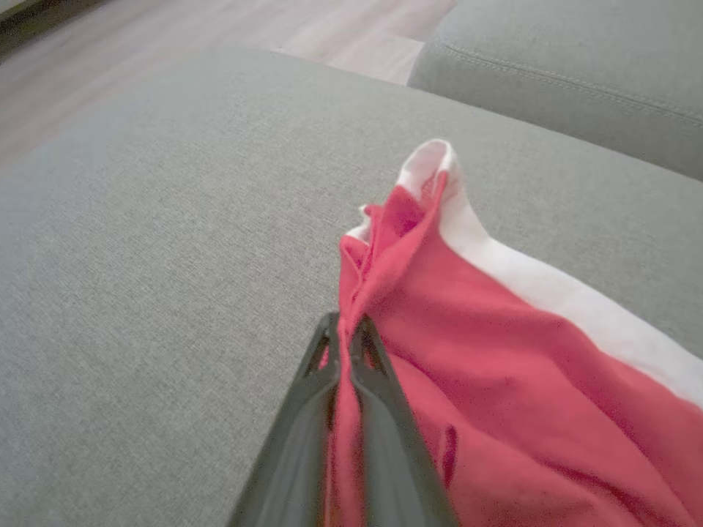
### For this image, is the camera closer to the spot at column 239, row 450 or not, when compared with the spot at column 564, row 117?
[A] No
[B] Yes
B

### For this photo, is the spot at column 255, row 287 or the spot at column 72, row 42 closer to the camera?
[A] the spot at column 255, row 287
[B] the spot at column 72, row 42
A

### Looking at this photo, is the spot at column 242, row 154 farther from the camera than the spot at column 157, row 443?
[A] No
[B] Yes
B

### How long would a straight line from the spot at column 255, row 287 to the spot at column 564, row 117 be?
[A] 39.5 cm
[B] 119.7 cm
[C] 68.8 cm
A

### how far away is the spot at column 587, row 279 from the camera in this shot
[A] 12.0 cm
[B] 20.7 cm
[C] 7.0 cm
B

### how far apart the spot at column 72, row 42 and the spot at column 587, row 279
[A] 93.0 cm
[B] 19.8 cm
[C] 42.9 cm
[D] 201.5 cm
D

